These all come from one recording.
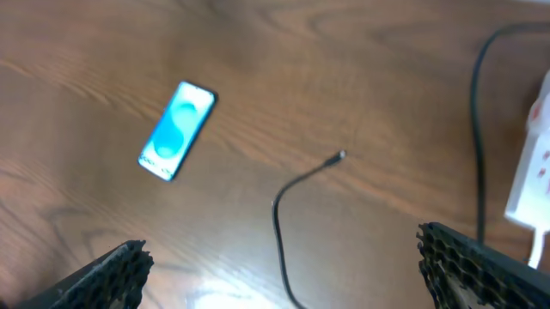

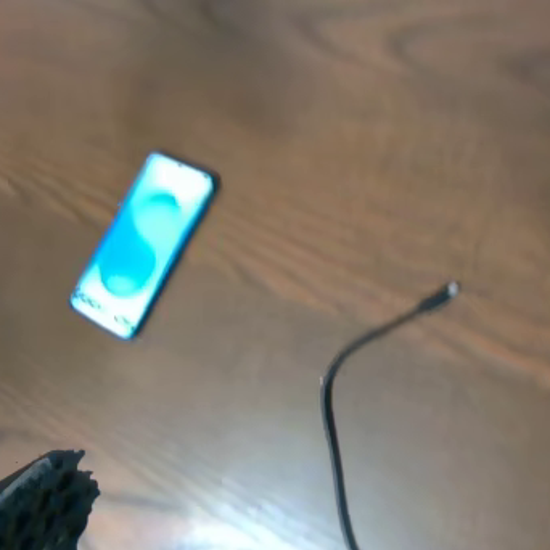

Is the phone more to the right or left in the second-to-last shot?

left

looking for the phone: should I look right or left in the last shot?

left

